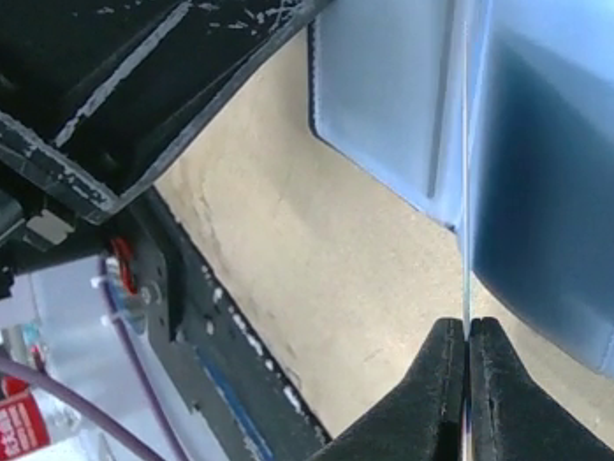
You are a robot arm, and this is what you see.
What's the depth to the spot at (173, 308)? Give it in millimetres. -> The camera is 448 millimetres from the spot at (173, 308).
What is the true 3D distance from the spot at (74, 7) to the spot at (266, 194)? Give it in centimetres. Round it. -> approx 13 centimetres
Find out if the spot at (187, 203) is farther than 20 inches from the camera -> no
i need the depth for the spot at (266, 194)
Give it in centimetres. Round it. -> Close to 32 centimetres.
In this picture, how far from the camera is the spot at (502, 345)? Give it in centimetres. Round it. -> Around 12 centimetres.
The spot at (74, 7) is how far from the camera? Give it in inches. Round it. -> Approximately 8 inches.
